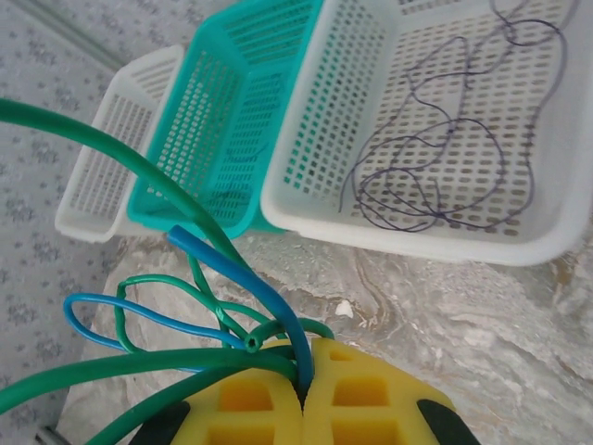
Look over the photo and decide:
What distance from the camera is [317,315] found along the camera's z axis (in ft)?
1.329

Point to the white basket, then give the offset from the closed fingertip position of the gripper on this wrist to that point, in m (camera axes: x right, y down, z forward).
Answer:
[408, 235], offset (0.079, -0.026, 0.170)

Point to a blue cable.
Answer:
(232, 271)

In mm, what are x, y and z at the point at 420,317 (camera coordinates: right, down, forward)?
(116, 90, 341)

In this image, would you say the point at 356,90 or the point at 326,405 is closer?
the point at 326,405

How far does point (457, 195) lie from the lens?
1.156 feet

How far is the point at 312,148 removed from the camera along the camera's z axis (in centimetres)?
39.6

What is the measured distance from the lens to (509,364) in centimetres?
29.0

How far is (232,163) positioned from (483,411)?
461mm

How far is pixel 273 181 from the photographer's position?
36.6cm

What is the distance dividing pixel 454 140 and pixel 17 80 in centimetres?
73.3

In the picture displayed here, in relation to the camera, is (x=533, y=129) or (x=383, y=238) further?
(x=533, y=129)

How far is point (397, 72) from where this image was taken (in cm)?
44.5

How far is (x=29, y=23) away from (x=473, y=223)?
811 millimetres

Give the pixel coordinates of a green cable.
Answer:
[45, 116]

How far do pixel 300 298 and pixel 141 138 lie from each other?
0.558m

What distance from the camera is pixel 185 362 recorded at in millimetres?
67

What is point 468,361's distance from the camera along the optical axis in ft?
1.006

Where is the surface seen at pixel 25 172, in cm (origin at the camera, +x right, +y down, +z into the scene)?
(-49.3, -9.1, 64.8)

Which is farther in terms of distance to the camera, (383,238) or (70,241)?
(70,241)
